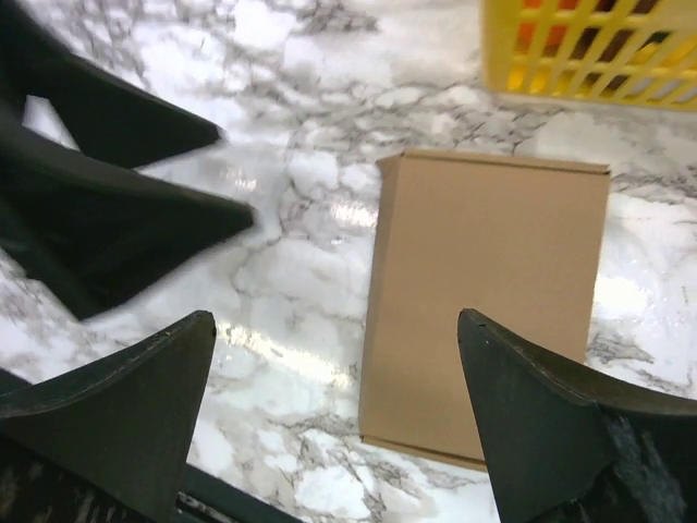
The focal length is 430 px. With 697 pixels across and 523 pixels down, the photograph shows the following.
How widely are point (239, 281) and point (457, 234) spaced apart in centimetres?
17.5

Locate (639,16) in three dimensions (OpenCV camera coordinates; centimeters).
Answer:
(12.6, -10.7, 18.4)

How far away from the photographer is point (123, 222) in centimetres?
16.4

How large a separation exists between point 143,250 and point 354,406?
20.5 cm

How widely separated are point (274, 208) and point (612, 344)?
265 millimetres

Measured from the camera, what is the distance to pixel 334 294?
0.329 metres

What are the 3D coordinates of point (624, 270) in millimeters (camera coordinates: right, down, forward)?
(188, 5, 291)

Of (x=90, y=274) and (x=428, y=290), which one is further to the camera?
(x=428, y=290)

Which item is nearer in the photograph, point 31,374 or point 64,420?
point 64,420

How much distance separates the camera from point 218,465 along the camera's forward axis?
0.342 metres

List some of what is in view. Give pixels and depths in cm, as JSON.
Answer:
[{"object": "paper box", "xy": [490, 295], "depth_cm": 27.8}]

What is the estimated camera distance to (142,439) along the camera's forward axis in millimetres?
98

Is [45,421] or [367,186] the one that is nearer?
[45,421]

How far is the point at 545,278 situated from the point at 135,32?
0.392 meters

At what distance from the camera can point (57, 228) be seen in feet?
0.499

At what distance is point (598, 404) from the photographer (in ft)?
0.217

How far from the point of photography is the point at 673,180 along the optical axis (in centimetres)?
28.7

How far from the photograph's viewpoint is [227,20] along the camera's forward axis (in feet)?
1.167
